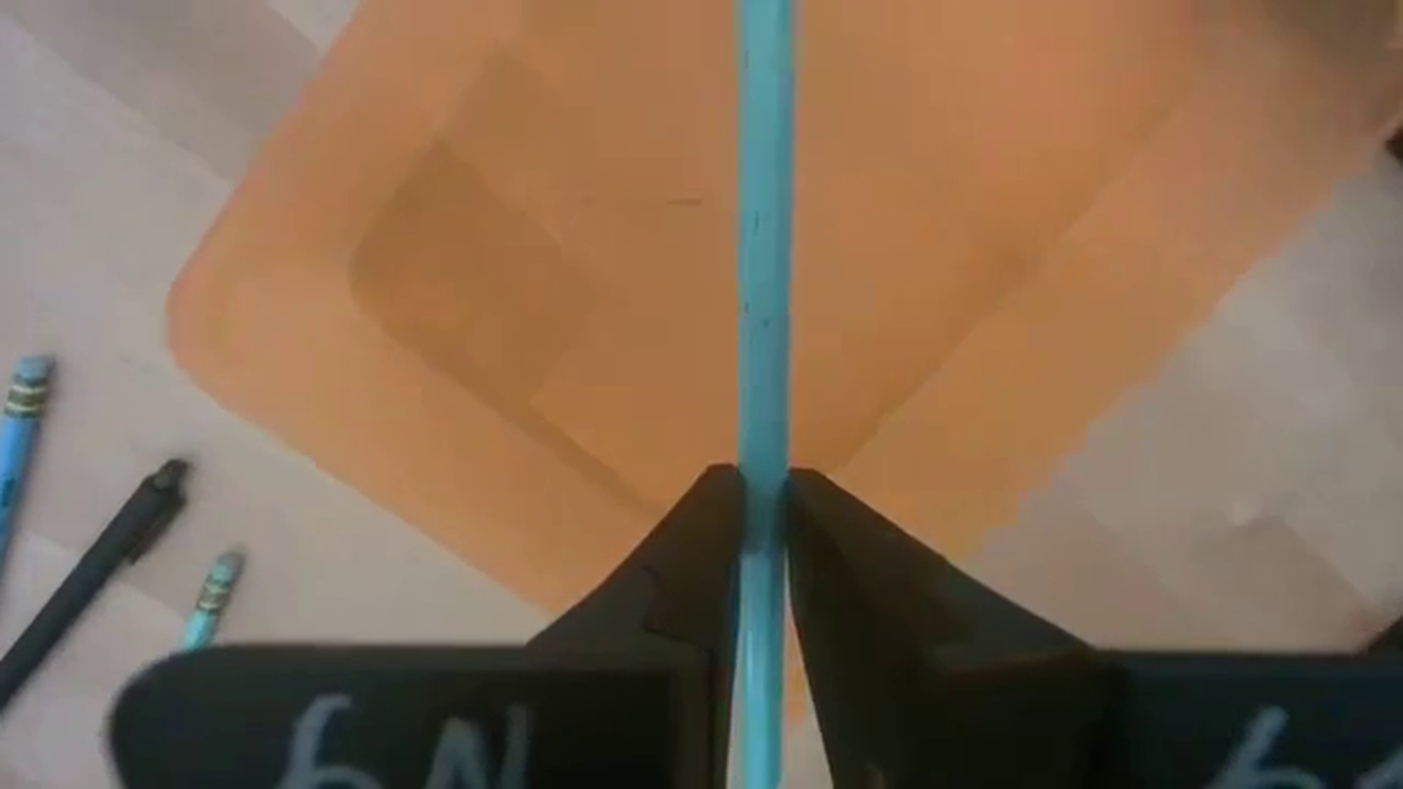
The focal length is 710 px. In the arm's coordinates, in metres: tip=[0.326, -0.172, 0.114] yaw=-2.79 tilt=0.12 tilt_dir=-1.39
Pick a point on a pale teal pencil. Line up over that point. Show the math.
Pale teal pencil: at (761, 244)
Going straight down, the gripper lands at: (724, 357)
Error right in the picture ≈ -0.002 m
Error up in the picture ≈ 0.040 m
Picture right, in the arm's axes = (cos(yaw), sin(yaw)) = (cos(-2.79), sin(-2.79)) = (-0.939, -0.344)
Picture up, in the arm's axes = (-sin(yaw), cos(yaw)) = (0.344, -0.939)
Move = error right · picture right + error up · picture up = -0.002 · (-0.939, -0.344) + 0.040 · (0.344, -0.939) = (0.016, -0.037) m
Target = tip + move = (0.326, -0.172) + (0.016, -0.037) = (0.342, -0.209) m
Length of the move = √(0.016² + (-0.037)²) = 0.040 m
Lined up already (within 0.02 m)? 0.040 ≥ 0.02, so no
